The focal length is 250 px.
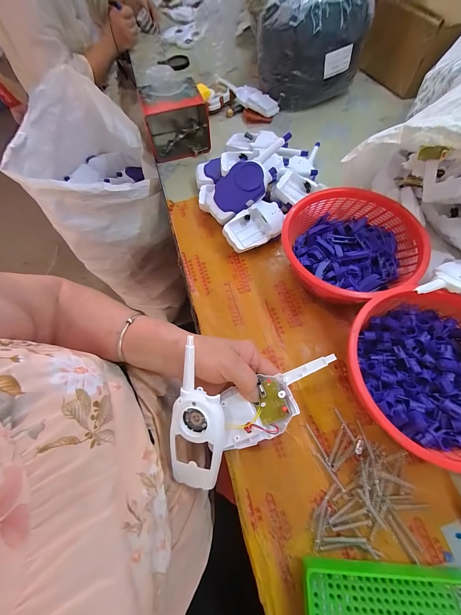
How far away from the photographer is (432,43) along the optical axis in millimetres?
527

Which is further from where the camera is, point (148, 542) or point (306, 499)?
point (306, 499)

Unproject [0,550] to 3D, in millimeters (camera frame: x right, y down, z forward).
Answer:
(-129, 137, 143)

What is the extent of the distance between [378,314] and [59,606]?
1.205ft

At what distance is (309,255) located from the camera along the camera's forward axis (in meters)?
0.380

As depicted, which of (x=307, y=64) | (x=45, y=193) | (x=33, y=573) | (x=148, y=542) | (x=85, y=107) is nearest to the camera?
(x=33, y=573)

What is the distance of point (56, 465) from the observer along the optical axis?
0.179m

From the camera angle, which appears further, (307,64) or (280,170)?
(307,64)

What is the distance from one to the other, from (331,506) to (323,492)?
0.014 meters

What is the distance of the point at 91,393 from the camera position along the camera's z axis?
22.5cm

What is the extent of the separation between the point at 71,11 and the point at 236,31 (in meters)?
0.457

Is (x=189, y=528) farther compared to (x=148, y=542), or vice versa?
(x=189, y=528)

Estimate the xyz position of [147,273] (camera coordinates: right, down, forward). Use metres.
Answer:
(-0.263, -0.107, 0.804)

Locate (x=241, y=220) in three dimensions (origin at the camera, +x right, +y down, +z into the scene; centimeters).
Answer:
(1.8, -14.5, 42.3)

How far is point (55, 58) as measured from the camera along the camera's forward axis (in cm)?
66.7

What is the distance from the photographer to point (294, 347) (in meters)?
0.352

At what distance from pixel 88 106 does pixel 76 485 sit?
0.750m

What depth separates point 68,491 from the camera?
178 millimetres

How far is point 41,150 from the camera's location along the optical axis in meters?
0.617

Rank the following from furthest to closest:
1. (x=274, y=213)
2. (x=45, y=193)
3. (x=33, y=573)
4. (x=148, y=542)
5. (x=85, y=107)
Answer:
1. (x=85, y=107)
2. (x=45, y=193)
3. (x=274, y=213)
4. (x=148, y=542)
5. (x=33, y=573)

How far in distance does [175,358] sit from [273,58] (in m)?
0.648

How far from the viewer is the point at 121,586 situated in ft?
0.550

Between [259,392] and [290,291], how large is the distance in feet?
0.573
